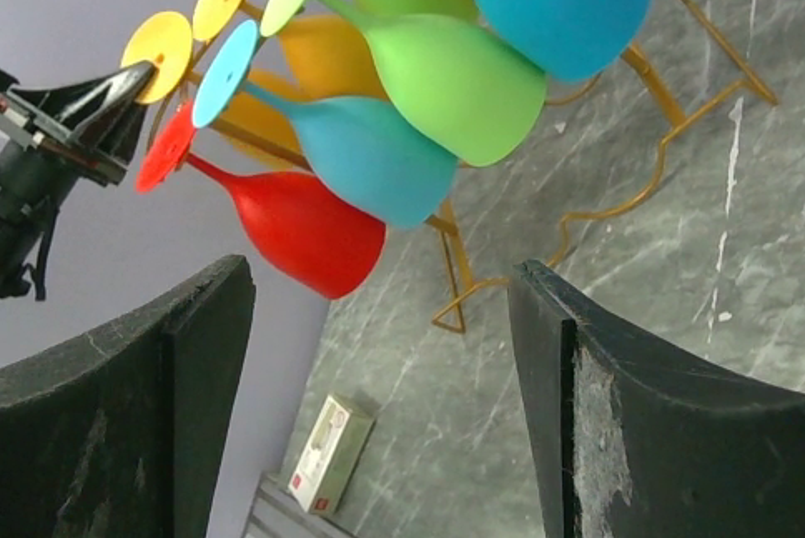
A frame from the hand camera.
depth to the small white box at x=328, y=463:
67 centimeters
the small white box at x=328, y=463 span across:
6 centimeters
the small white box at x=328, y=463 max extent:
12 centimeters
